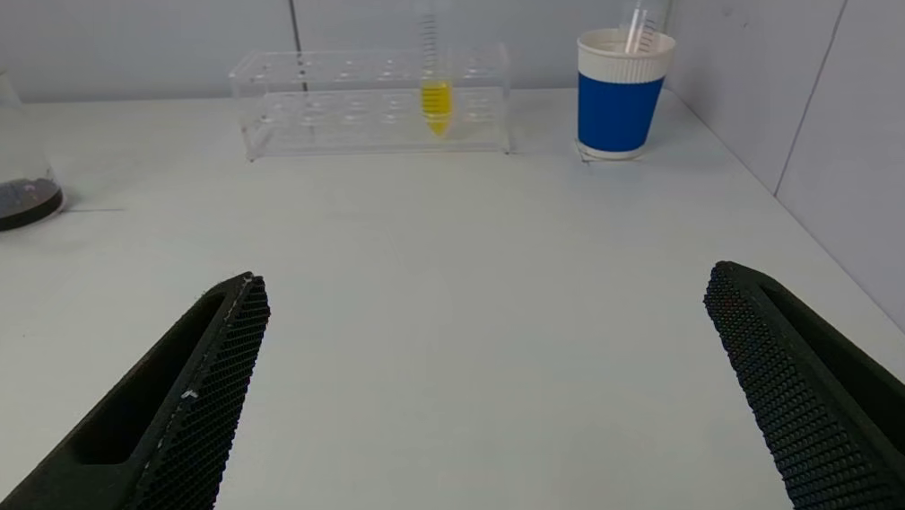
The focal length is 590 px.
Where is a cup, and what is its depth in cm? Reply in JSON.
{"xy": [619, 76], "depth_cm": 45.2}
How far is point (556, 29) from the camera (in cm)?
64.0
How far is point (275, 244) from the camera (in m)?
0.404
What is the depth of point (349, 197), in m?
0.458
